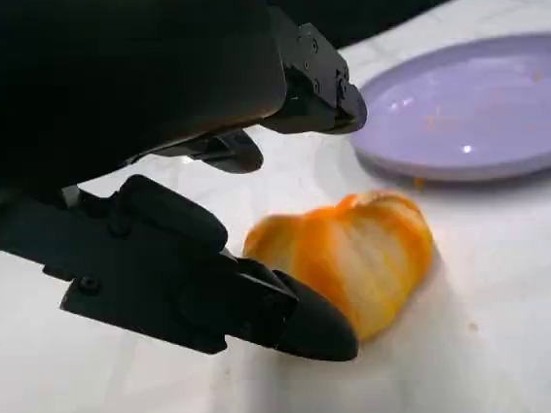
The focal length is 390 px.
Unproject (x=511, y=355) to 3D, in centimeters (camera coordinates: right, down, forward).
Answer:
(9.3, 5.9, 14.5)

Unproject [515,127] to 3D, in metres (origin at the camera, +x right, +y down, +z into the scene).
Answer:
(0.164, -0.054, 0.254)

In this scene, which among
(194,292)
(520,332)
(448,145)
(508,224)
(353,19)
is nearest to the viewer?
(194,292)

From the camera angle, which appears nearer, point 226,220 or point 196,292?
point 196,292

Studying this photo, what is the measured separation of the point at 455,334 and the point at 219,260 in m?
0.119

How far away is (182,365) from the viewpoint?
0.654 feet

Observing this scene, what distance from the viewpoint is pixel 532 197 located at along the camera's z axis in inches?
8.02

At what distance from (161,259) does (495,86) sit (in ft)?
1.034

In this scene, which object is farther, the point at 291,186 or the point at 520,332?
the point at 291,186

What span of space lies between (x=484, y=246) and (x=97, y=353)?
0.739 feet

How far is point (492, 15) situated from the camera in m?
0.442

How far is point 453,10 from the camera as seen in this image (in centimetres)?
50.6

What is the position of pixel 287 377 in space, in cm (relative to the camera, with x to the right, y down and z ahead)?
(0.6, 7.8, 17.3)

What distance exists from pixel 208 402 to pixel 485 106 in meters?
0.278

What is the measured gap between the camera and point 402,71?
0.356 m

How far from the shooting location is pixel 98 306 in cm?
8.5

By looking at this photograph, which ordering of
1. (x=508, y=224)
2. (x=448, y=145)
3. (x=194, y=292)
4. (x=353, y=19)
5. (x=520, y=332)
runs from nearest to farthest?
(x=194, y=292), (x=520, y=332), (x=508, y=224), (x=448, y=145), (x=353, y=19)

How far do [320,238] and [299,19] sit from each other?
0.761 meters

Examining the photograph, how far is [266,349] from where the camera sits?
0.189 meters

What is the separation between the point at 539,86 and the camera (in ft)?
0.917

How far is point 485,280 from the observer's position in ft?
0.574

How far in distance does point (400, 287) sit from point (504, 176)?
9.8 cm

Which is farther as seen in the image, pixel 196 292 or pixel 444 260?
pixel 444 260
